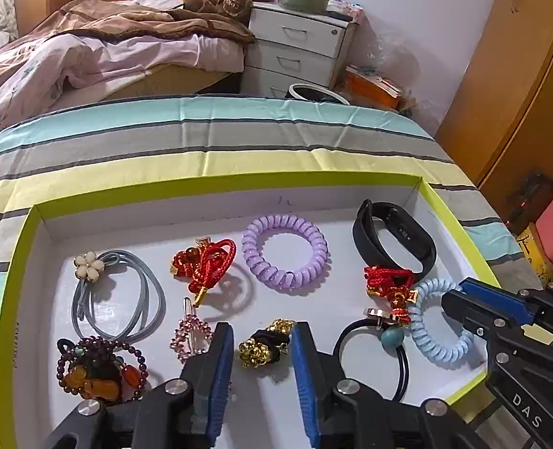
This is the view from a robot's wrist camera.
Question: What distance separates the black wristband at (x=398, y=231) from the camera?
Answer: Roughly 20.3 centimetres.

Question: Which one is more distant from the lens: the bed at (x=54, y=55) or the flower at (x=116, y=293)?
Answer: The bed is further.

Question: distance camera the pink clip at (x=190, y=333)
Answer: Around 12.4 centimetres.

Question: So which is further, pixel (x=90, y=115) or pixel (x=16, y=287)?
Answer: I'd go with pixel (x=90, y=115).

Question: I want to know how far pixel (x=63, y=247) is from the camera.
Answer: Looks like 14.5 centimetres.

Question: What is the distance between the flower at (x=116, y=293) and the pink clip at (x=190, y=333), measured point to point?
Answer: It's about 4.9 centimetres.

